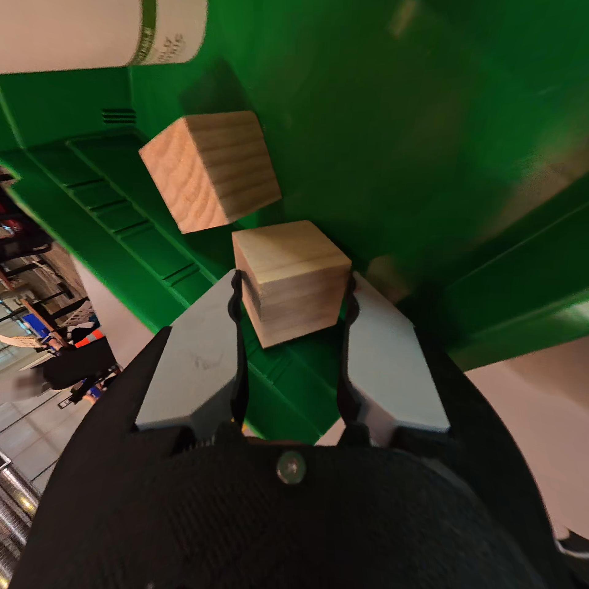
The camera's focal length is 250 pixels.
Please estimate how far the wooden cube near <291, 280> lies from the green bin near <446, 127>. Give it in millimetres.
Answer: 93
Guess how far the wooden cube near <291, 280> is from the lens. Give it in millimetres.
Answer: 122
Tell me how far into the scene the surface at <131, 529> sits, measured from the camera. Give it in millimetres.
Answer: 42
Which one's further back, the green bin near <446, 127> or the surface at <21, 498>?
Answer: surface at <21, 498>
